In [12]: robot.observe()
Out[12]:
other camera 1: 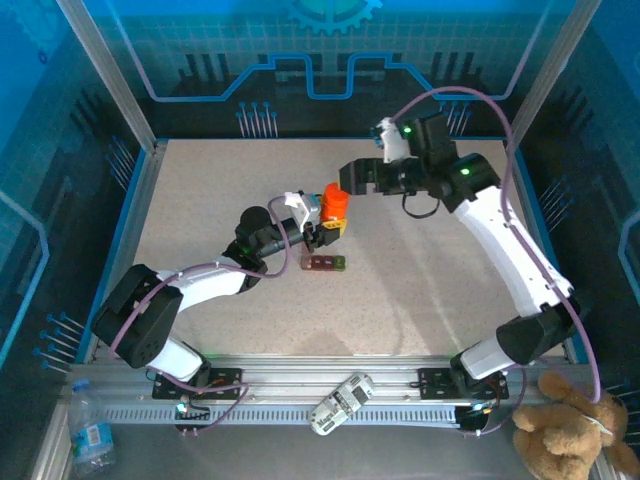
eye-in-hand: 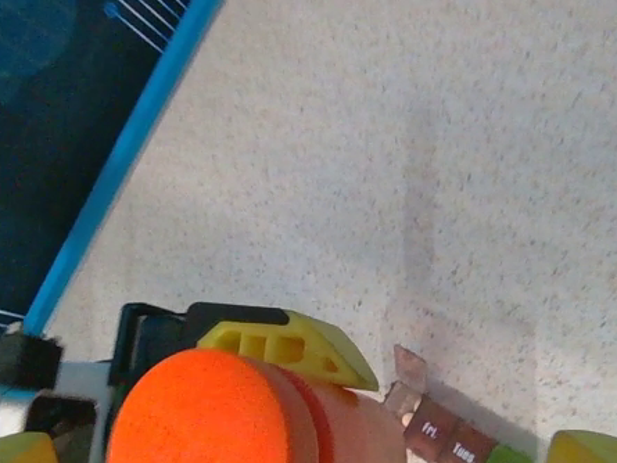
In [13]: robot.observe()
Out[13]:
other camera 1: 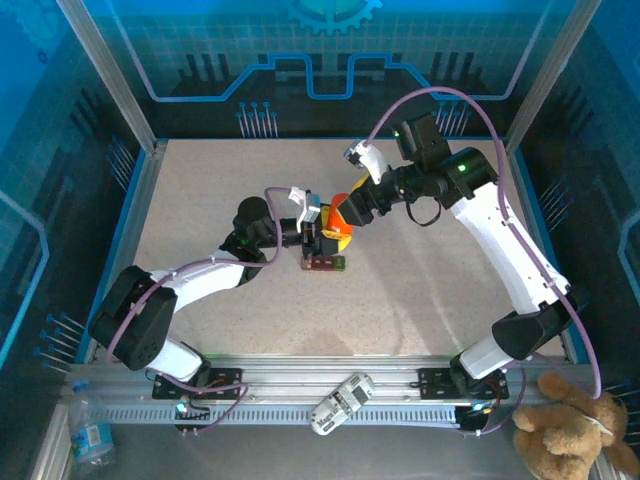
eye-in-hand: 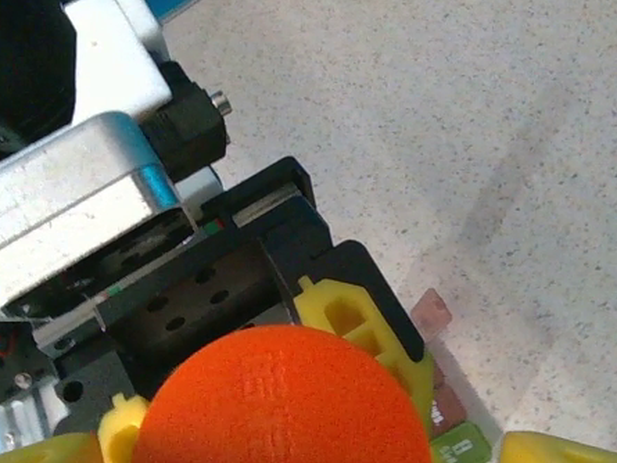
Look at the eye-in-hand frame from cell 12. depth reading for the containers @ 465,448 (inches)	14.5
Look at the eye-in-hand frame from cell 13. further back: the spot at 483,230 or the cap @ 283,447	spot at 483,230
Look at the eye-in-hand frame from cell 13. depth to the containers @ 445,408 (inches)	14.7
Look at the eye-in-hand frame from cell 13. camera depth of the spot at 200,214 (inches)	6.7
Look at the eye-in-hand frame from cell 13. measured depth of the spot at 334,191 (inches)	19.6
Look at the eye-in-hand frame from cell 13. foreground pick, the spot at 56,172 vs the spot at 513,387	spot at 56,172
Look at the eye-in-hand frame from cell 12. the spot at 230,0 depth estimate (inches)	29.0
